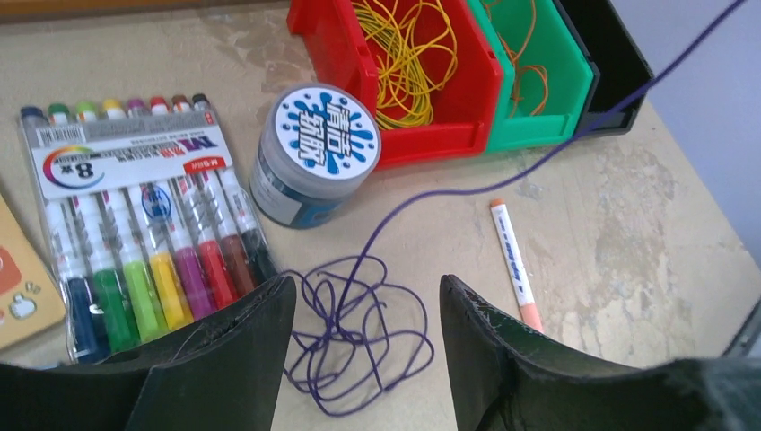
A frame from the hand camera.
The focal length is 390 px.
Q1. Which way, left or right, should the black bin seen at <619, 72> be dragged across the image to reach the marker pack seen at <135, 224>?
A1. left

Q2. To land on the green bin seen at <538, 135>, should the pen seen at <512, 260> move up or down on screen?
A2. up

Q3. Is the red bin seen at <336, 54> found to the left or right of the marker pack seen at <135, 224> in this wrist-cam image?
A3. right

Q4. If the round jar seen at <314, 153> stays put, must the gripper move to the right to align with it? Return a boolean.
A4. false

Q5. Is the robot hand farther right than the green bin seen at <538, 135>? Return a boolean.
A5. false

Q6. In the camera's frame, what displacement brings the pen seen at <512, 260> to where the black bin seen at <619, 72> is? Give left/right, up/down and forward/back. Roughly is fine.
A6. 16 cm right / 20 cm up / 11 cm forward

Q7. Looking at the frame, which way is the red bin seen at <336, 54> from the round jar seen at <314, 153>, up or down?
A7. up

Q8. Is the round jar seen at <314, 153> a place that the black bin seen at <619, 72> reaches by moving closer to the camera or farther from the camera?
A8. closer

